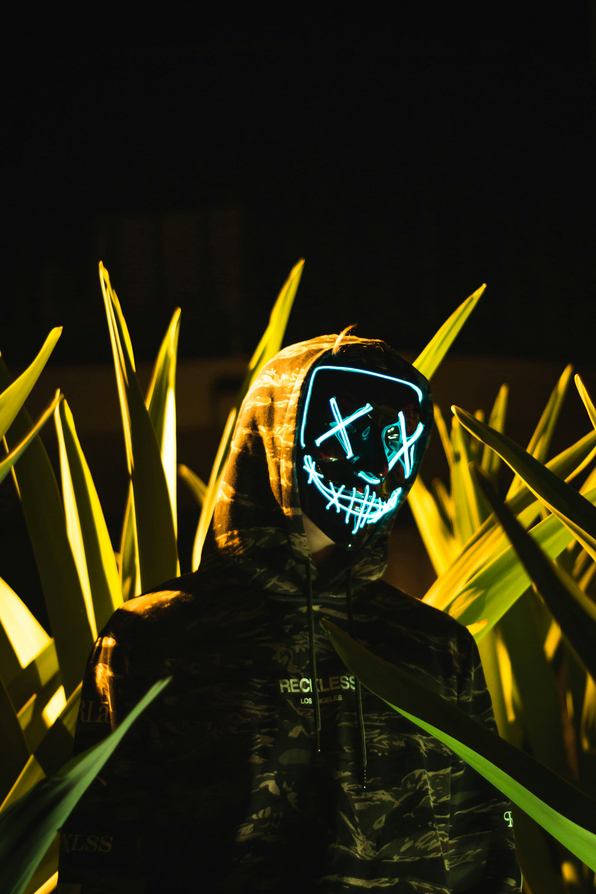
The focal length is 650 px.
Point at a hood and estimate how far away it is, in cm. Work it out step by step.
Location: (273, 487)
Opposite edges: (270, 593), (300, 342)
Apparent span = √((300 − 270)² + (593 − 342)²) = 253 px
True span ≈ 26.3 cm
Depth = focal length × true span ÷ apparent span = 650 × 26.3 ÷ 253 = 67.6 cm
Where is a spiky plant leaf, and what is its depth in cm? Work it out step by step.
Location: (142, 456)
Opposite edges: (102, 265), (163, 579)
Apparent span = √((163 − 102)² + (579 − 265)²) = 320 px
True span ≈ 40.6 cm
Depth = focal length × true span ÷ apparent span = 650 × 40.6 ÷ 320 = 82.5 cm
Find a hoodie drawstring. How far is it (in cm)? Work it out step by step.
Location: (357, 682)
Opposite edges: (348, 569), (365, 786)
Apparent span = √((365 − 348)² + (786 − 569)²) = 218 px
True span ≈ 20.9 cm
Depth = focal length × true span ÷ apparent span = 650 × 20.9 ÷ 218 = 62.3 cm
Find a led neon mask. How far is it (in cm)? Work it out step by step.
Location: (358, 446)
Opposite edges: (339, 543), (394, 355)
Apparent span = √((394 − 339)² + (543 − 355)²) = 196 px
True span ≈ 20.8 cm
Depth = focal length × true span ÷ apparent span = 650 × 20.8 ÷ 196 = 69.0 cm
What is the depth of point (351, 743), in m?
0.62
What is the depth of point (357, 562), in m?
0.69
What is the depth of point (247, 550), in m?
0.65
